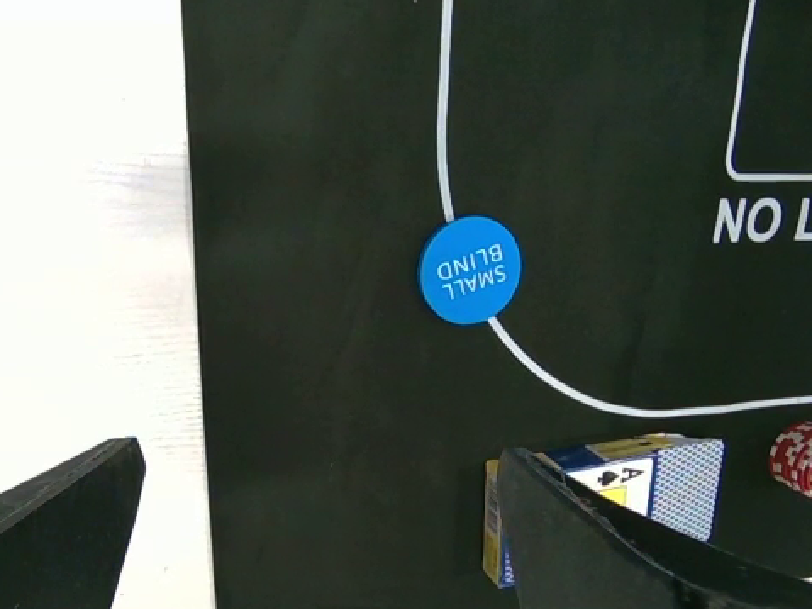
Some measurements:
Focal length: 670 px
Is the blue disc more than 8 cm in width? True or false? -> False
